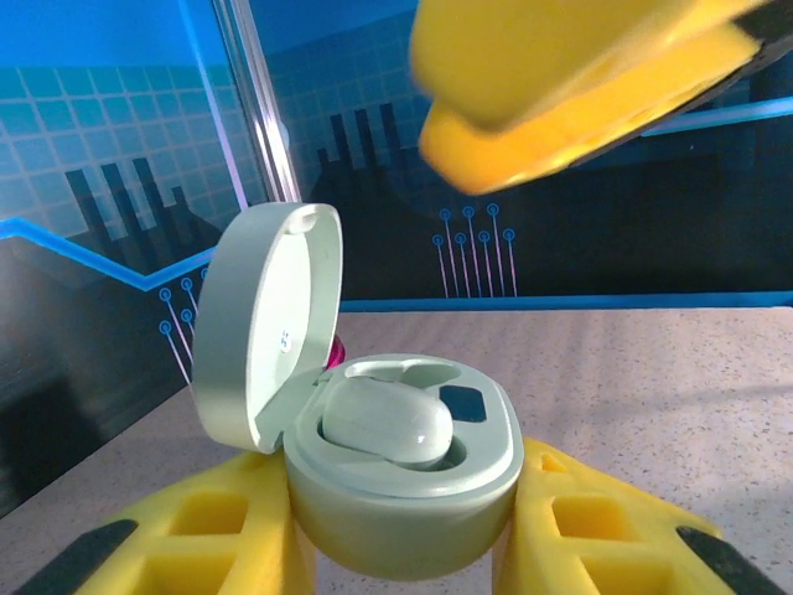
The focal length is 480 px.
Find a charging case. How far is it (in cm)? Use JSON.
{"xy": [389, 521], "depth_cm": 6.3}
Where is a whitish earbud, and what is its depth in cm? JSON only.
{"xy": [389, 420], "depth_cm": 7.3}
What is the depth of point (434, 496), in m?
0.063
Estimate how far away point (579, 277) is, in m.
0.679
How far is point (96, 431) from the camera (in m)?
0.544
